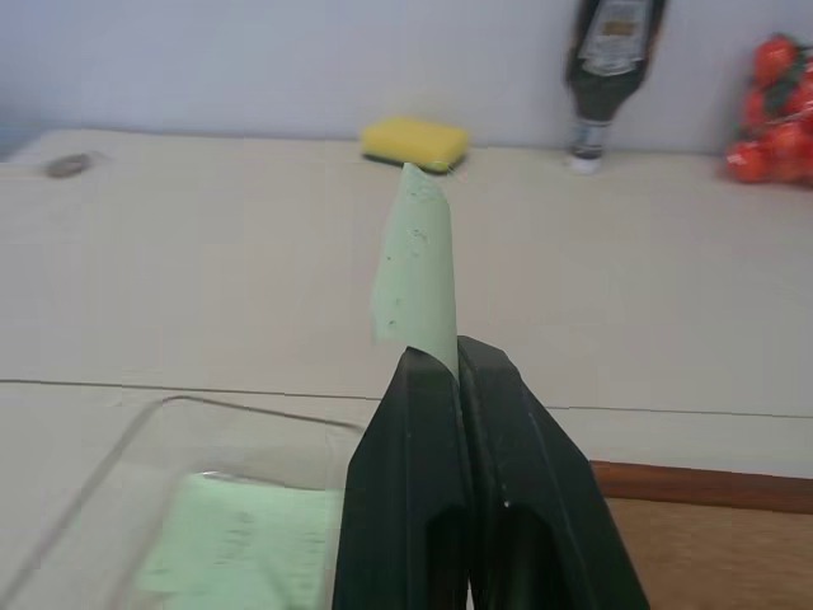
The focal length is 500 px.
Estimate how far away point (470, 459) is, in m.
0.07
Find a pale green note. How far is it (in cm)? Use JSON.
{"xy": [413, 292], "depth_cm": 10.2}
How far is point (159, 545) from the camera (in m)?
0.21
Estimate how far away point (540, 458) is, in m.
0.07
